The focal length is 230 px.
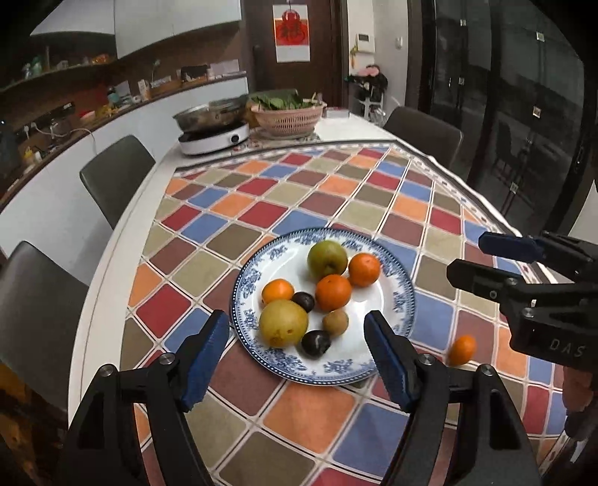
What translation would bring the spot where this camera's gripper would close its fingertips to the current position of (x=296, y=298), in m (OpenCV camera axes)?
(0.000, 0.012, 0.108)

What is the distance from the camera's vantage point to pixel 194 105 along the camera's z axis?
1.362 m

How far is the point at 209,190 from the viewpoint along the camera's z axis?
46.5 centimetres

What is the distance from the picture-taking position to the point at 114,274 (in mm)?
307

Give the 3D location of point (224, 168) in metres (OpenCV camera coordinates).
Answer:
(-0.187, -0.219, 0.542)

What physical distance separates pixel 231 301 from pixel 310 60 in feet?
7.746

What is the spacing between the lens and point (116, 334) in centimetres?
23.0

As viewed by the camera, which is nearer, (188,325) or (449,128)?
(188,325)

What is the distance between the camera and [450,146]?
0.545 meters

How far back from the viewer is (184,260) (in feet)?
1.052

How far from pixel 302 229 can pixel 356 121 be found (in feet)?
2.598

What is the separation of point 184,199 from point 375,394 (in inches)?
19.22

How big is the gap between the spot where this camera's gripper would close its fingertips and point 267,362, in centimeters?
10.4

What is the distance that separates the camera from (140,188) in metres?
0.529

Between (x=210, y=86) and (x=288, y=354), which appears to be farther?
(x=210, y=86)

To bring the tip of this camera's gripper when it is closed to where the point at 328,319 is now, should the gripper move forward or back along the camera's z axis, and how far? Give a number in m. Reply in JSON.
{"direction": "forward", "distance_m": 0.089}

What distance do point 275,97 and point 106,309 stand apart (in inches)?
33.83

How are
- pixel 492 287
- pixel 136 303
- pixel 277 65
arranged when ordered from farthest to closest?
pixel 277 65 > pixel 136 303 > pixel 492 287

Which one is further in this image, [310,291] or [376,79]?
[376,79]

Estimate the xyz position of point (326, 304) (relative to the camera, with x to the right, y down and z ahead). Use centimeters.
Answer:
(3.1, 5.3, 23.5)

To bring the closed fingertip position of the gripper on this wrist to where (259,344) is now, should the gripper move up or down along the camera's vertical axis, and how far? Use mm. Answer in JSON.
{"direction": "down", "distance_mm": 57}

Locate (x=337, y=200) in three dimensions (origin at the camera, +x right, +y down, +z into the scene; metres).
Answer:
(0.074, -0.096, 0.404)

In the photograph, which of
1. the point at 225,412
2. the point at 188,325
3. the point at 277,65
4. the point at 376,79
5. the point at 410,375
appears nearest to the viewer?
the point at 410,375

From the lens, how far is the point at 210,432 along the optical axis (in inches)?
6.31

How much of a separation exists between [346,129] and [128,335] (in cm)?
86.6

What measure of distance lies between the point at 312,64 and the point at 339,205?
2.153 m

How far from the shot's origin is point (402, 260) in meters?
0.299
